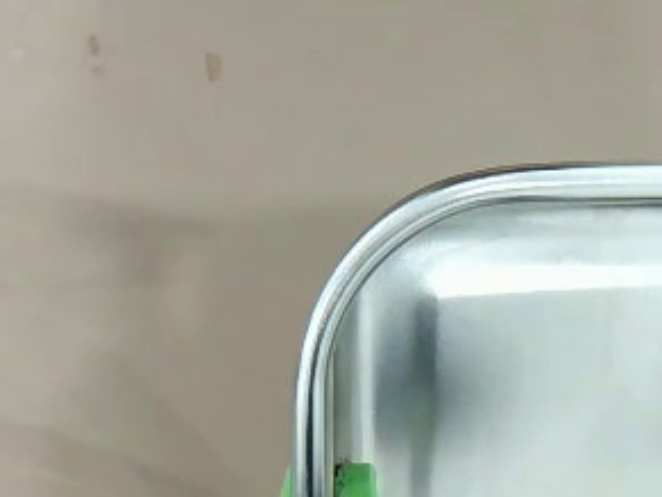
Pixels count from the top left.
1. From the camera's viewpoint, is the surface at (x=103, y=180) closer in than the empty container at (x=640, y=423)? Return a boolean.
False
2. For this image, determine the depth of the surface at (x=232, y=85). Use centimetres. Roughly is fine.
37 cm.
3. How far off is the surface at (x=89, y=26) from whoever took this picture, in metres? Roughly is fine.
0.37 m.
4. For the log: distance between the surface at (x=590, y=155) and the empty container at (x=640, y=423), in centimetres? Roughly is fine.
19 cm.
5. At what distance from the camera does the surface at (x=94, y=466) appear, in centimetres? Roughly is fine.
37 cm.
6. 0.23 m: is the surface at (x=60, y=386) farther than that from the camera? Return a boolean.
True
